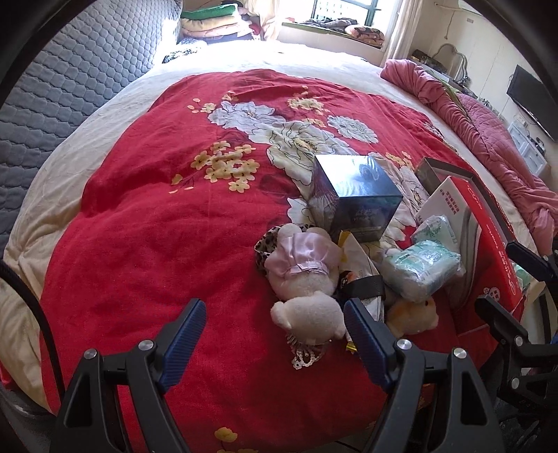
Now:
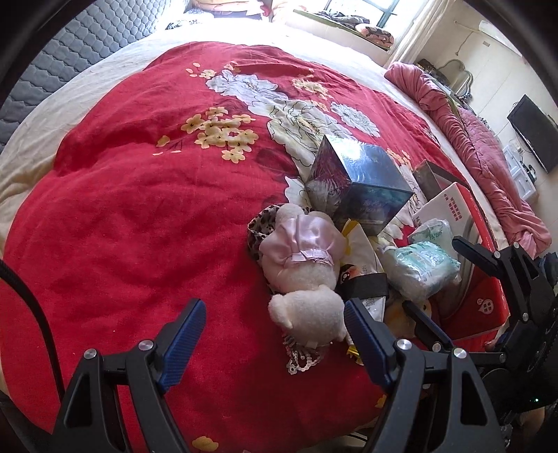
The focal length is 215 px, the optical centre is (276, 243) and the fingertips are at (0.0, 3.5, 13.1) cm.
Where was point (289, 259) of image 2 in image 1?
[288, 272]
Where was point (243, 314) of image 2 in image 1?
[256, 321]
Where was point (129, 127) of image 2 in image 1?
[145, 170]
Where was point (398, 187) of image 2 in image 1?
[389, 193]
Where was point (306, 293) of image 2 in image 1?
[303, 298]
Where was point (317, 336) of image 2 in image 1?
[313, 334]
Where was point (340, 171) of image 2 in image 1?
[329, 189]
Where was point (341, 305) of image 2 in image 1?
[335, 307]
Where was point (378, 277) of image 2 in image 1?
[373, 279]
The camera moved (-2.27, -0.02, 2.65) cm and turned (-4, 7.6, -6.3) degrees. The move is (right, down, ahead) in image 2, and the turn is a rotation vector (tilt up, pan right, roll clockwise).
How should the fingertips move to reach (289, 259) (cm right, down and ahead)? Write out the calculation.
In image 1: (288, 272)
Lens distortion: small
Corrected for the turn = (288, 272) rotated by (4, -7.6, 6.3) degrees = (257, 256)
Disparity in x = 257 - 289 = -32 px
Pixels from centre = 257 - 276 = -19 px
Depth = (focal length * move right - pixels from centre * move ahead) / disparity = (215 * (-2.27) - (-19) * 2.65) / (-32) = (-488.05 - (-50.35)) / (-32) = -437.7 / (-32) = 13.7 cm
Right of the camera = (x - centre x) * depth / focal length = (289 - 276) * 13.7 / 215 = 0.8 cm
Down from the camera = (y - centre y) * depth / focal length = (259 - 243) * 13.7 / 215 = 1.0 cm
From the fingertips = (right, down, depth) - fingertips = (0.8, 1.0, 13.7) - (0.0, 3.5, 13.1) = (0.8, -2.5, 0.6) cm
Between the fingers? no
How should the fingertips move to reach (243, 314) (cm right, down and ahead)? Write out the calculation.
In image 1: (256, 321)
Lens distortion: small
Corrected for the turn = (256, 321) rotated by (4, -7.6, 6.3) degrees = (220, 302)
Disparity in x = 220 - 243 = -23 px
Pixels from centre = 220 - 276 = -56 px
Depth = (focal length * move right - pixels from centre * move ahead) / disparity = (215 * (-2.27) - (-56) * 2.65) / (-23) = (-488.05 - (-148.4)) / (-23) = -339.65 / (-23) = 14.8 cm
Right of the camera ~ -2.4 cm
Down from the camera ~ 5.1 cm
From the fingertips = (right, down, depth) - fingertips = (-2.4, 5.1, 14.8) - (0.0, 3.5, 13.1) = (-2.4, 1.6, 1.7) cm
Between the fingers? no
